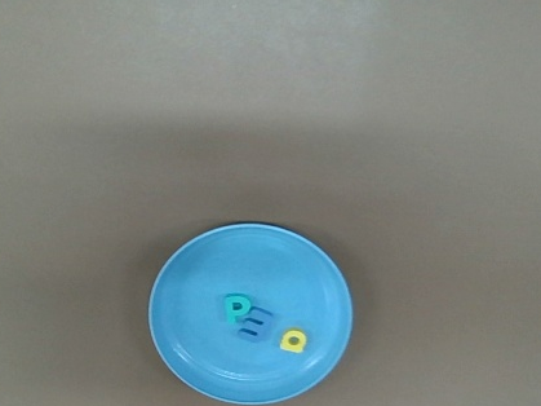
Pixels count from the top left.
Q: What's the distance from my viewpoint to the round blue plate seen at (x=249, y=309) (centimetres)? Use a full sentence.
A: The z-distance from the camera to the round blue plate seen at (x=249, y=309) is 50.3 cm.
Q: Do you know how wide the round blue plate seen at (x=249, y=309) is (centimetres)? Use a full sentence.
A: The width of the round blue plate seen at (x=249, y=309) is 19.8 cm.
